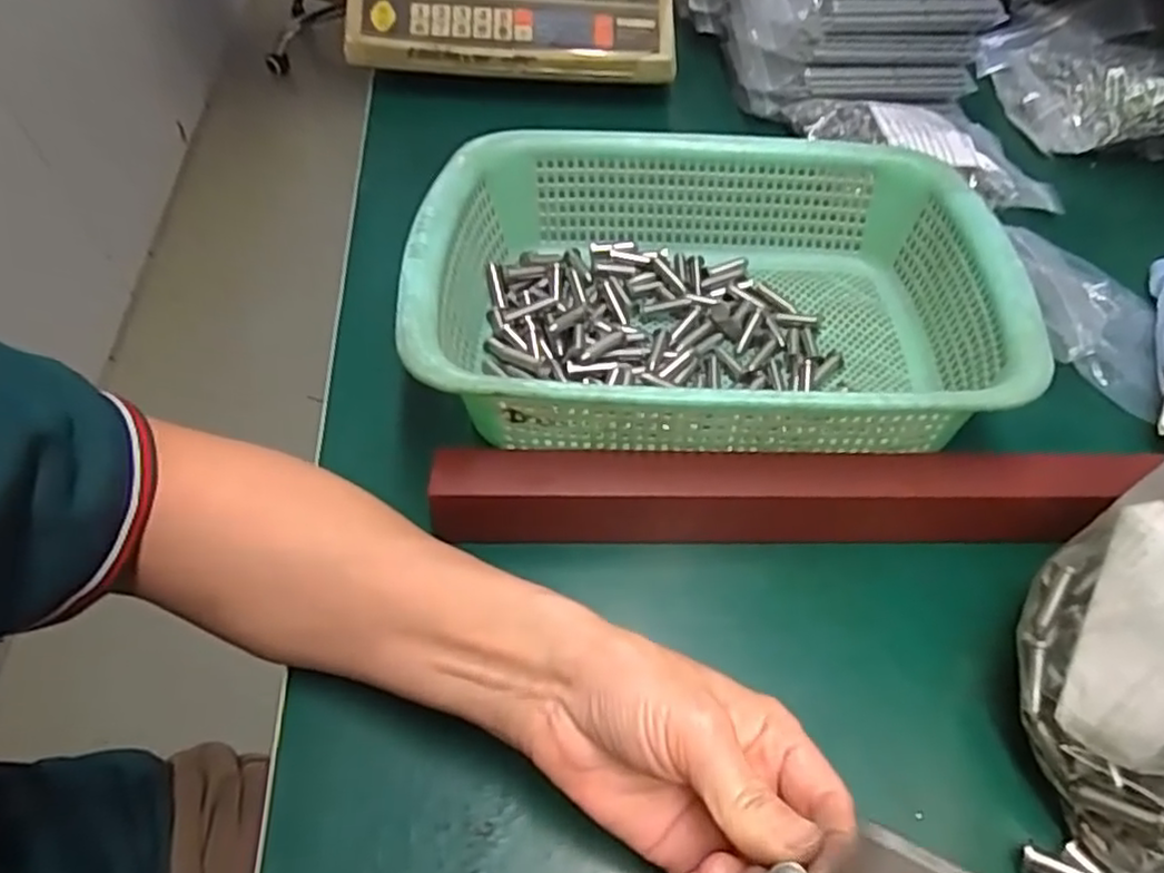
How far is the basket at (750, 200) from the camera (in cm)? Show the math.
Endpoints: (399, 289), (1034, 289)
True size ≈ 34.8 cm
Apparent size = 1034 - 399 = 635 px
Focal length ≈ 740 px
Depth = focal length · true size / apparent size = 740 · 34.8 / 635 = 40.6 cm
